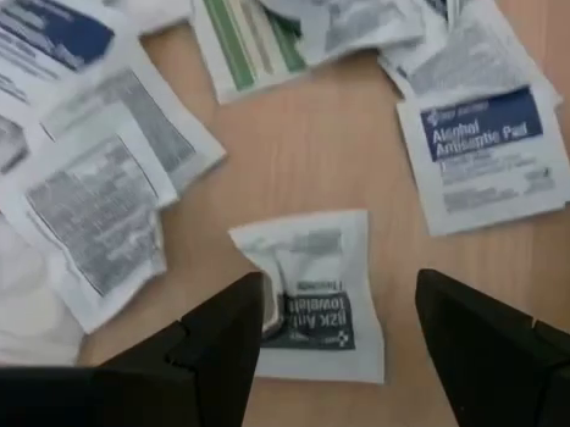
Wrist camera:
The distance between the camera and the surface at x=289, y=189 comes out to 5in.
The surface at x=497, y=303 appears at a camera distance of 3in.
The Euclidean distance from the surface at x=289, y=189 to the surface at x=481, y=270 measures 3in.
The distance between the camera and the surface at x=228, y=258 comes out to 5in.
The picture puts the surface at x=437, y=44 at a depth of 6in.
